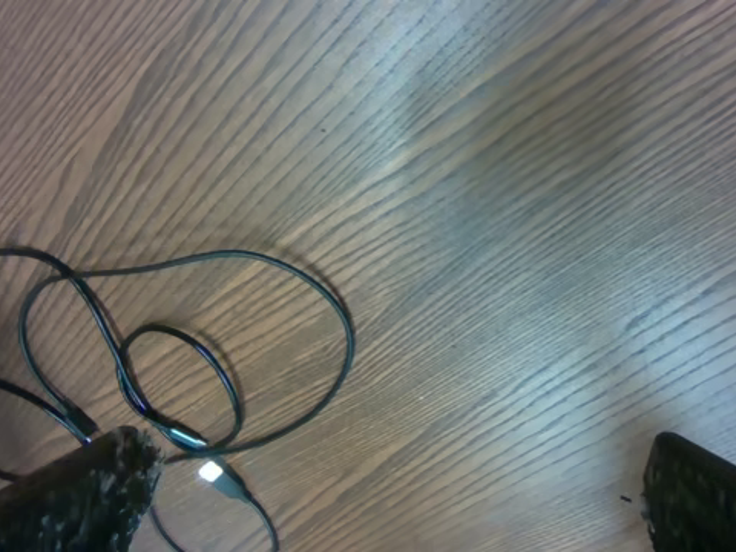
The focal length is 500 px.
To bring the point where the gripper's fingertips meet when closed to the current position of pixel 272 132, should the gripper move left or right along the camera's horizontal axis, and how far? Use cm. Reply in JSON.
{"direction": "left", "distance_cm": 6.1}

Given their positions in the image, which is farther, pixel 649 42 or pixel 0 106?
pixel 0 106

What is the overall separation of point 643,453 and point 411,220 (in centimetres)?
22.2

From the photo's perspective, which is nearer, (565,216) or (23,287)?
(565,216)

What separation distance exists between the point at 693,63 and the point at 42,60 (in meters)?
0.350

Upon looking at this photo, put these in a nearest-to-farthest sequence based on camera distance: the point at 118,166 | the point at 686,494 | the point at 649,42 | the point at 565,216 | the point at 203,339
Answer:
the point at 686,494 < the point at 649,42 < the point at 565,216 < the point at 118,166 < the point at 203,339

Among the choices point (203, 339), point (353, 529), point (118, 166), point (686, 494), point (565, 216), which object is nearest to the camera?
point (686, 494)

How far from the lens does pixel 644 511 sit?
0.338m

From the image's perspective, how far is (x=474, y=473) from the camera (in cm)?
35.6

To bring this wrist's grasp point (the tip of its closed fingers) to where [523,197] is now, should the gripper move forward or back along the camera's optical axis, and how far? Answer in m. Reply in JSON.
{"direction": "forward", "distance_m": 0.173}

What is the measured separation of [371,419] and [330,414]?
3.0 cm

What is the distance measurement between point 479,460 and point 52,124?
1.154ft

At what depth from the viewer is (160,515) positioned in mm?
451

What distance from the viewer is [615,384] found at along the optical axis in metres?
0.302

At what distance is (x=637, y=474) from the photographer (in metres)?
0.327

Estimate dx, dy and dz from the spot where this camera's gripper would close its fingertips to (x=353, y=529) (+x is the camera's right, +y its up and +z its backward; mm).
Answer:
(-19, -173, -313)

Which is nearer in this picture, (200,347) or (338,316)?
(338,316)

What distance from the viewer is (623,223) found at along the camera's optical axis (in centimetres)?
26.1

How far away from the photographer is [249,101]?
28.0cm

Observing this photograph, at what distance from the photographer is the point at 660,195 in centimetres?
25.1

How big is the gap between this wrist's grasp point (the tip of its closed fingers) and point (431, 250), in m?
0.206

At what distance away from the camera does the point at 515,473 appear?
1.142 ft

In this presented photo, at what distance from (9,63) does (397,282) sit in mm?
259

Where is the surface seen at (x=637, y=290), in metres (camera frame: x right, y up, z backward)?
(0.155, -0.008, -0.274)

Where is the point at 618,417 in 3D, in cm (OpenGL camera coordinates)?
(16.3, -9.2, -31.2)

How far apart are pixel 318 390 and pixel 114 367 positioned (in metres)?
0.159

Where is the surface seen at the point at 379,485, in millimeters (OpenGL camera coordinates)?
(9, -160, -381)
